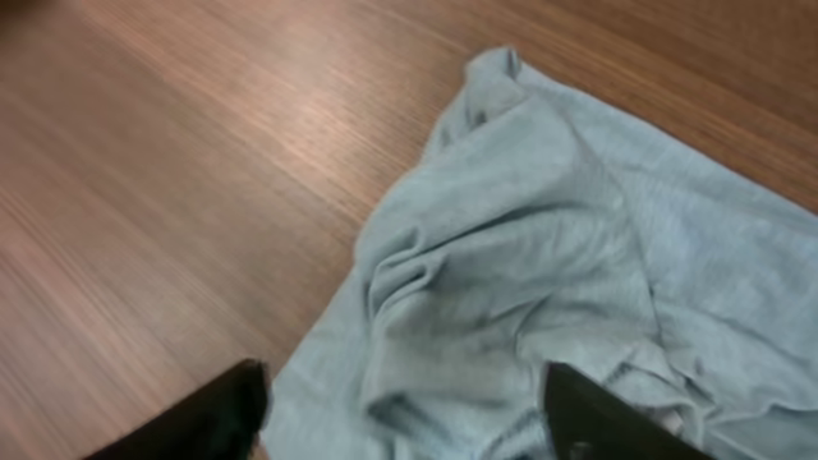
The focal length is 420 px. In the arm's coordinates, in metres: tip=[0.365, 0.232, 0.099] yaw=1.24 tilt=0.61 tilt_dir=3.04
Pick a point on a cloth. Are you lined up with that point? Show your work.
Cloth: at (643, 294)
Where the gripper would land, going straight down: (440, 336)
Error right in the image ≈ 0.086 m
Error up in the image ≈ 0.020 m
Image right, in the arm's axes = (cos(yaw), sin(yaw)) = (cos(1.24), sin(1.24)) = (0.325, 0.946)
Image up, in the arm's axes = (-sin(yaw), cos(yaw)) = (-0.946, 0.325)
Move = error right × image right + error up × image up = 0.086 × (0.325, 0.946) + 0.020 × (-0.946, 0.325) = (0.009, 0.088) m
Goal = tip + move = (0.365, 0.232) + (0.009, 0.088) = (0.374, 0.320) m
Distance to move = √(0.009² + 0.088²) = 0.088 m
Lined up (within 0.02 m)? 0.088 ≥ 0.02, so no
